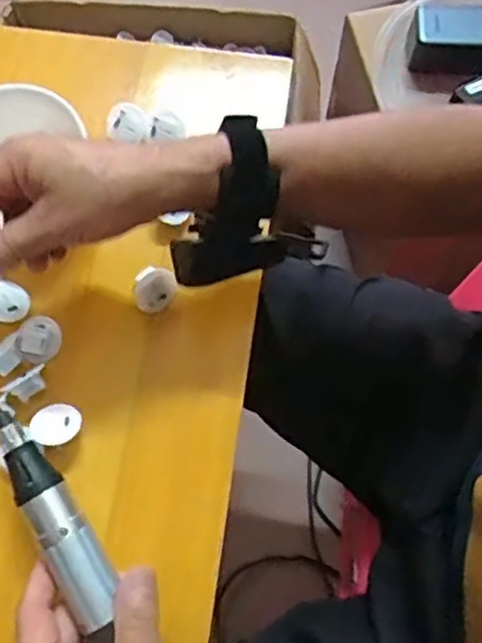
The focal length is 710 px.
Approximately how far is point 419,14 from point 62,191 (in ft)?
1.65

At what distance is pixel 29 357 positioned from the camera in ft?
1.62

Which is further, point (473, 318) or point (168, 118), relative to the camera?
point (473, 318)

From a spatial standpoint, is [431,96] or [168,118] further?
[431,96]

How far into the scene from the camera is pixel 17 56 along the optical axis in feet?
1.91

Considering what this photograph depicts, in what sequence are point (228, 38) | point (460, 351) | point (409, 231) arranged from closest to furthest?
point (409, 231) → point (460, 351) → point (228, 38)

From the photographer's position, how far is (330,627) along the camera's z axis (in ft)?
1.79

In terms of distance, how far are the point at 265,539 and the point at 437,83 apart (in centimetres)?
58.9

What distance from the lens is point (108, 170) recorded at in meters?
0.39

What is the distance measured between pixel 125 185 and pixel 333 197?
5.02 inches

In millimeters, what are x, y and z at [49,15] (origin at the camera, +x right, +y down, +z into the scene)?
(-269, -431, 964)

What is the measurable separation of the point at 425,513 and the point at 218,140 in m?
0.31

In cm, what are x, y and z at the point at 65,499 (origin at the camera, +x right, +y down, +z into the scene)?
(-10.4, 10.5, 42.8)

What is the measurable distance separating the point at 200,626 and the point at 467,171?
32.6cm

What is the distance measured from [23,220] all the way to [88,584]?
211 millimetres

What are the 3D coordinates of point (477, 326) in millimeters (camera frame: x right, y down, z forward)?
(191, 3, 582)

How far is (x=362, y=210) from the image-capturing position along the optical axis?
17.21 inches

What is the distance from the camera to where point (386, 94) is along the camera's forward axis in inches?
29.91

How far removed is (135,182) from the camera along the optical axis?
389 mm

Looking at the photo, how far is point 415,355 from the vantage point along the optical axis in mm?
561

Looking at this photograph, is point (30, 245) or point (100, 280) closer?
point (30, 245)

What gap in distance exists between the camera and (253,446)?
93.8 centimetres

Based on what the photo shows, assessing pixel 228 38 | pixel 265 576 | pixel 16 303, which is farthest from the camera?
pixel 228 38
